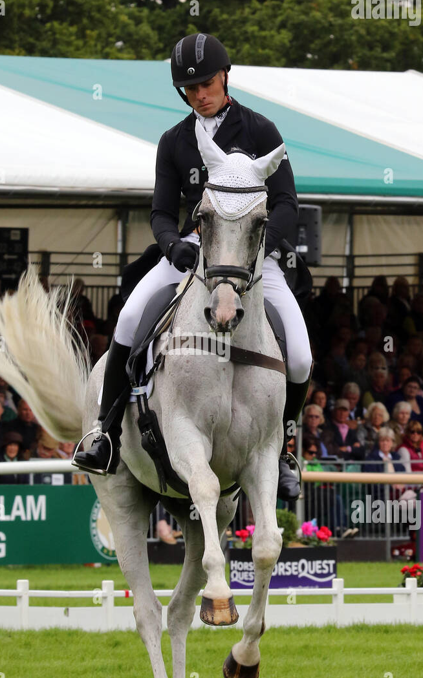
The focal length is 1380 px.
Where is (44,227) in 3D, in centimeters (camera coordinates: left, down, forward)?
(243, -163, 2015)

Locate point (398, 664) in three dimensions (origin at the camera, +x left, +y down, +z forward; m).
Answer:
(-1.18, 2.06, 8.69)

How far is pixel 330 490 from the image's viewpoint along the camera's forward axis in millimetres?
14908

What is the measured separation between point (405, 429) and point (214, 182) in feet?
38.0

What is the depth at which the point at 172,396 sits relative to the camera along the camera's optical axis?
642 cm

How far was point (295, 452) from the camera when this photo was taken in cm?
1509

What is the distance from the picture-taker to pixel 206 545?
606 cm

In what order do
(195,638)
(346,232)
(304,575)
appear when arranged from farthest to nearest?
(346,232), (304,575), (195,638)

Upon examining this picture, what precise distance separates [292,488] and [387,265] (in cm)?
1493

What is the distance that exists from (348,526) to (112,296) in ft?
18.8

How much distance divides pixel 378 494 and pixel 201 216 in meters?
9.54

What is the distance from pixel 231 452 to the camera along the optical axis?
6.39 metres

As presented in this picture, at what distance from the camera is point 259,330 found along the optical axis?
21.2 feet

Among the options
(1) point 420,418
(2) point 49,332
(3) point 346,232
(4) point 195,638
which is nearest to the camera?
(2) point 49,332

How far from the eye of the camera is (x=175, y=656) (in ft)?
24.3

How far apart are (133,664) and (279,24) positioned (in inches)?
1344

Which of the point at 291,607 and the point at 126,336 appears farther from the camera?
the point at 291,607

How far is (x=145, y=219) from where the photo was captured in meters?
20.1

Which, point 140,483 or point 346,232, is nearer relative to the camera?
point 140,483

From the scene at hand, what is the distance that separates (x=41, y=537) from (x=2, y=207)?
29.8 feet

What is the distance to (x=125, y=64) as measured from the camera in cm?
2148

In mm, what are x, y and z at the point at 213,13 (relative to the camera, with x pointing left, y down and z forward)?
(-66, -9738, 41521)

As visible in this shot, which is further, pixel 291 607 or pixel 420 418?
pixel 420 418
